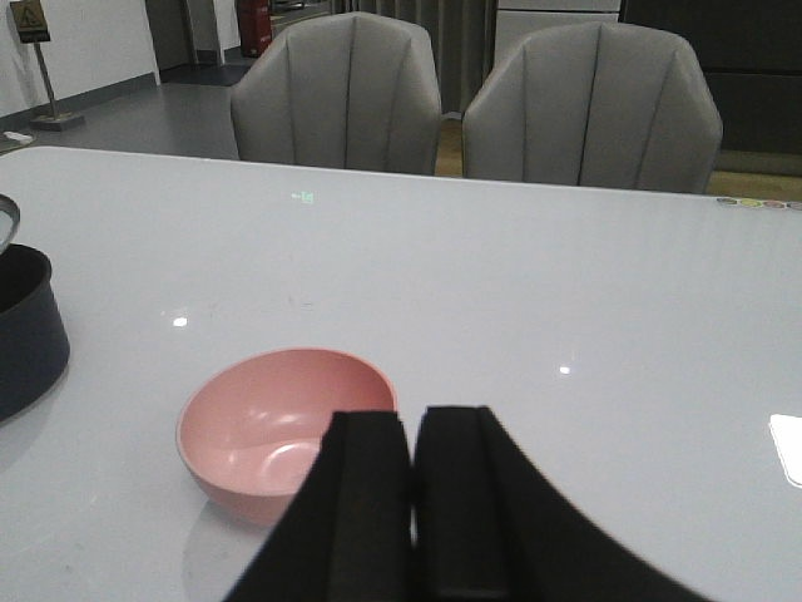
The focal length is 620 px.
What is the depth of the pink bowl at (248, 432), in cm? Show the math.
Real size ≈ 13.1 cm
Opposite edges: (202, 489), (345, 354)
Apparent size = √((345 - 202)² + (489 - 354)²) = 197 px
Distance = focal length · real size / apparent size = 620 · 13.1 / 197 = 41.2 cm
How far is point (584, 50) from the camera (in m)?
1.21
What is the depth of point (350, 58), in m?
1.37
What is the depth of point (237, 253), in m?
0.70
